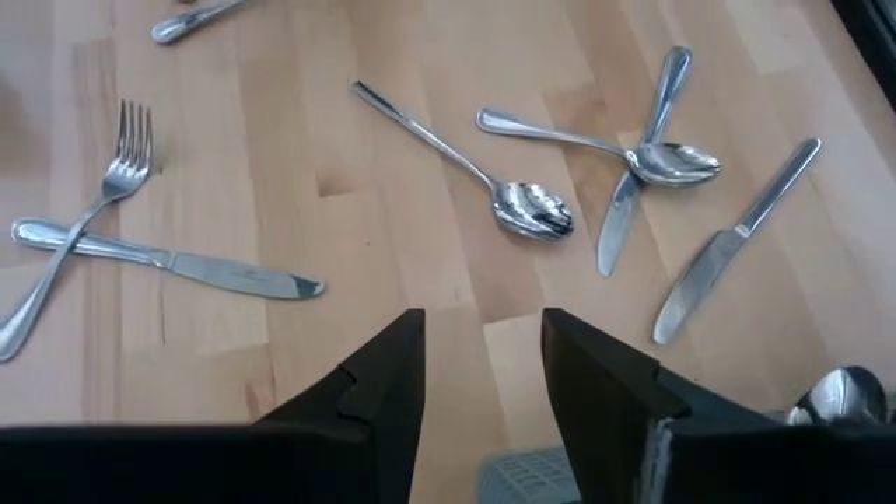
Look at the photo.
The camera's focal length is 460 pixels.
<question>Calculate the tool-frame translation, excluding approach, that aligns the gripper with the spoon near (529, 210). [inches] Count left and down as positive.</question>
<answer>(-1.8, +1.2)</answer>
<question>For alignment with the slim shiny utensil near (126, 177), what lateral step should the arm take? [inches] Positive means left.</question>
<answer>+9.5</answer>
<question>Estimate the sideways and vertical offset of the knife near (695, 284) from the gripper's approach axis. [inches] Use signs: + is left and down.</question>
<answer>(-6.5, +3.2)</answer>
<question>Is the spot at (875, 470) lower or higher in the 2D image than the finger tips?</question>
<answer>lower</answer>
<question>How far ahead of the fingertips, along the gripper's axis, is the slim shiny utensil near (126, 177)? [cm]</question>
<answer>22.7</answer>
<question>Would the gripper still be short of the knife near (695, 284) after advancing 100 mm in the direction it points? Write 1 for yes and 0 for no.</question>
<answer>1</answer>
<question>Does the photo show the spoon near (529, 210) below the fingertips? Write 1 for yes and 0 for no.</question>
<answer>0</answer>
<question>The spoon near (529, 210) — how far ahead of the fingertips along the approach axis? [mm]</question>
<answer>206</answer>
